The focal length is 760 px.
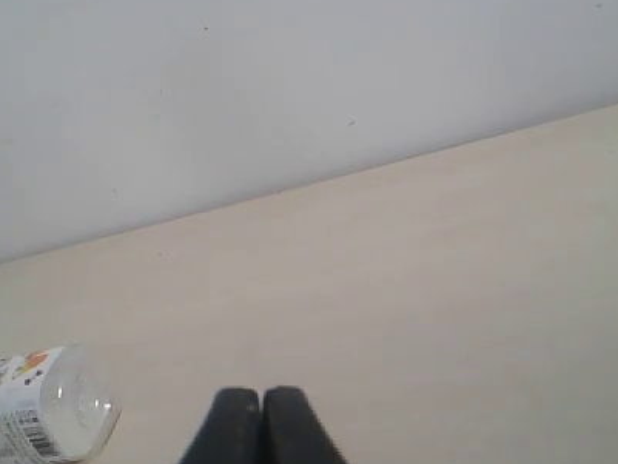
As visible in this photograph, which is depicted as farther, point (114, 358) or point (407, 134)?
point (407, 134)

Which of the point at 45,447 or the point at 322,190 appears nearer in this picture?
the point at 45,447

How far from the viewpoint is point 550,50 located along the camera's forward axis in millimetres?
635

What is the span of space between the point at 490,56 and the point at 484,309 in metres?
0.257

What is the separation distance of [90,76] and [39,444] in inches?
14.08

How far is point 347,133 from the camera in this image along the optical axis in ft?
2.276

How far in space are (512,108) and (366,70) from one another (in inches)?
5.09

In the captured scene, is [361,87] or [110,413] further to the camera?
[361,87]

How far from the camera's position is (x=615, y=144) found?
0.591m

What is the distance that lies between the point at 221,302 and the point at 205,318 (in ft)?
0.060

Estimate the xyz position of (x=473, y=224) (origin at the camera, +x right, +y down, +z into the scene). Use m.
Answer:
(0.119, -0.006, 0.561)

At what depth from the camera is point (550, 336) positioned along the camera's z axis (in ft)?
1.430

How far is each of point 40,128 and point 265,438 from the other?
688 millimetres

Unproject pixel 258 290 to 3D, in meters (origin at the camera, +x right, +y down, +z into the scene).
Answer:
(-0.039, 0.045, 0.583)

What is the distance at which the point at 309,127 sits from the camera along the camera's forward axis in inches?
27.34

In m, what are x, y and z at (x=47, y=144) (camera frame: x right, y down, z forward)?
(-0.258, -0.087, 0.734)

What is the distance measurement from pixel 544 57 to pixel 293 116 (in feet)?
0.705

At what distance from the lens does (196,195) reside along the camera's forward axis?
0.749 meters

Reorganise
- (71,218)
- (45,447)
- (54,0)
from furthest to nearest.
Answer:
(71,218) > (54,0) > (45,447)

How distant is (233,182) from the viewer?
2.417 feet

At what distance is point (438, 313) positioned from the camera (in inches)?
19.13

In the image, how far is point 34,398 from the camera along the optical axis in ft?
1.474

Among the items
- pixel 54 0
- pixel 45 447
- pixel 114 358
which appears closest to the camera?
pixel 45 447
